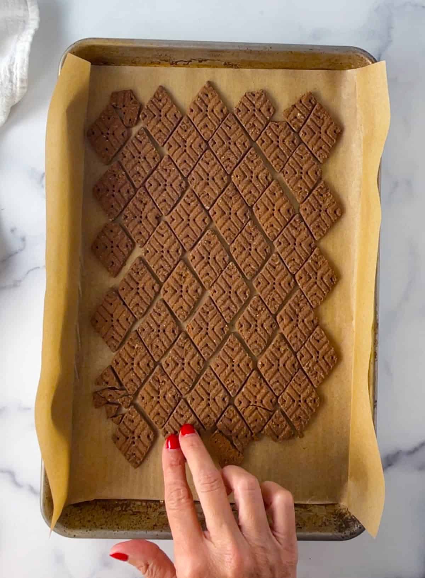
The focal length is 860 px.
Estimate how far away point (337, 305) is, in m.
0.695
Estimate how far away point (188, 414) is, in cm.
68.6
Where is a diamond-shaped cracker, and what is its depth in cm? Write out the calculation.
Pixel: (299, 402)
Edges: (299, 435), (300, 370)
Size in pixels = sqrt((300 - 299)^2 + (435 - 370)^2) = 65 px
True size: about 5.2 cm
Distance = focal length * true size / size in pixels = 860 * 5.2 / 65 = 68.8 cm
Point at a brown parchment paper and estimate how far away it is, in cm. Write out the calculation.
Pixel: (341, 313)
Edges: (161, 496), (276, 70)
Size in pixels = sqrt((276 - 161)^2 + (496 - 70)^2) = 441 px
True size: about 35.3 cm
Distance = focal length * true size / size in pixels = 860 * 35.3 / 441 = 68.8 cm
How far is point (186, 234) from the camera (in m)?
0.695
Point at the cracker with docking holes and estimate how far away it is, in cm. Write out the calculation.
Pixel: (107, 134)
Edges: (105, 164), (110, 104)
Size in pixels = sqrt((110 - 105)^2 + (164 - 104)^2) = 60 px
True size: about 4.8 cm
Distance = focal length * true size / size in pixels = 860 * 4.8 / 60 = 68.8 cm
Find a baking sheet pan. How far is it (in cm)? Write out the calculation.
Pixel: (205, 57)
Edges: (166, 536), (226, 47)
Size in pixels = sqrt((226 - 166)^2 + (536 - 47)^2) = 493 px
True size: about 38.8 cm
Distance = focal length * true size / size in pixels = 860 * 38.8 / 493 = 67.7 cm
